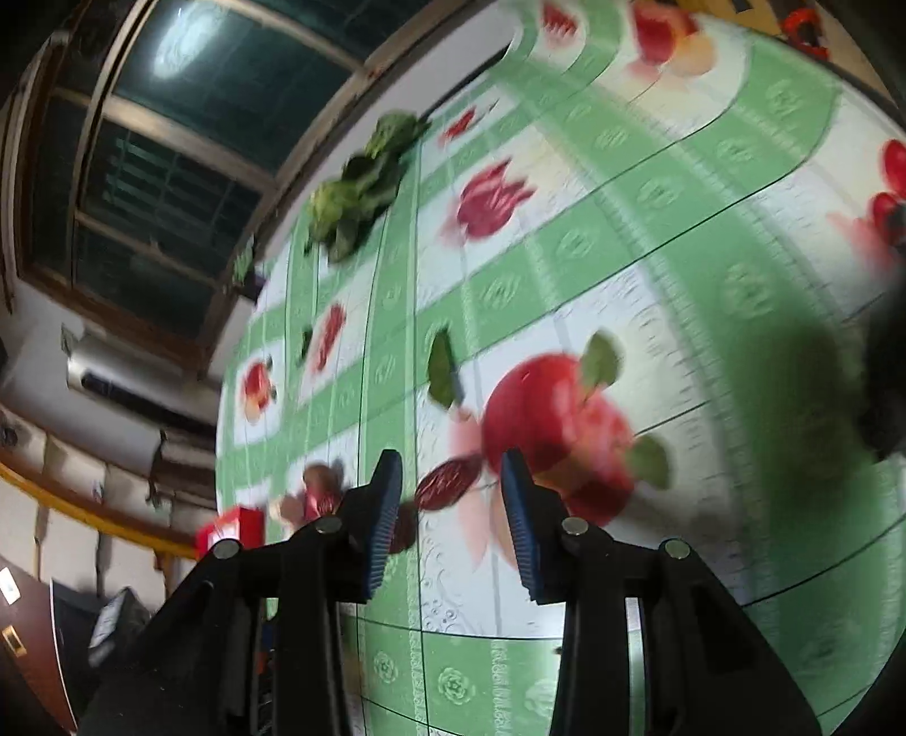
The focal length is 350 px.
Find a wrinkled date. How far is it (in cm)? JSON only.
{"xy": [451, 479], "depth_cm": 14.8}
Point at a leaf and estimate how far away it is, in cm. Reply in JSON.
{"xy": [646, 458], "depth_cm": 10.1}
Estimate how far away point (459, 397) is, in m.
0.177
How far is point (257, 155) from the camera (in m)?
1.081
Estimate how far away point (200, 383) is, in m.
1.764
